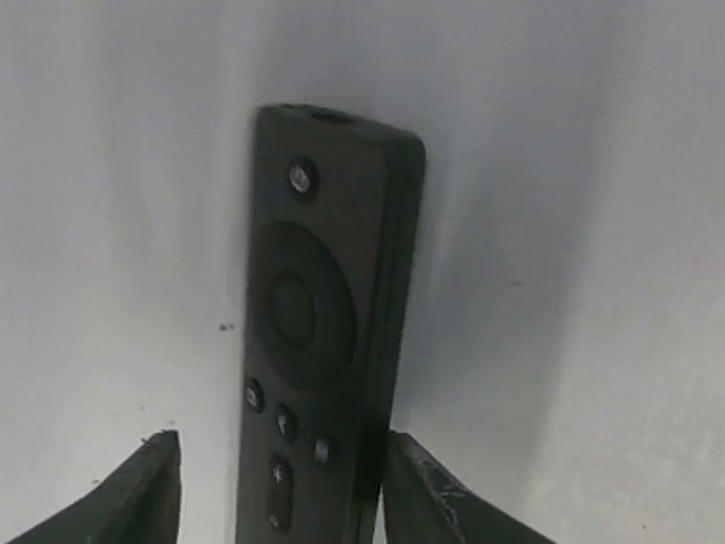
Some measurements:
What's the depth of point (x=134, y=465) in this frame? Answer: Somewhere near 11.4cm.
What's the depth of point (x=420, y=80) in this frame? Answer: Somewhere near 13.2cm.
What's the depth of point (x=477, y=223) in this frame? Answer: Somewhere near 13.6cm.
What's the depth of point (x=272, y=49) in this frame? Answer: Somewhere near 13.9cm.
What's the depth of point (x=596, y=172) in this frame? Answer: Somewhere near 12.7cm.
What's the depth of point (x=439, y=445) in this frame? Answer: Somewhere near 15.2cm.
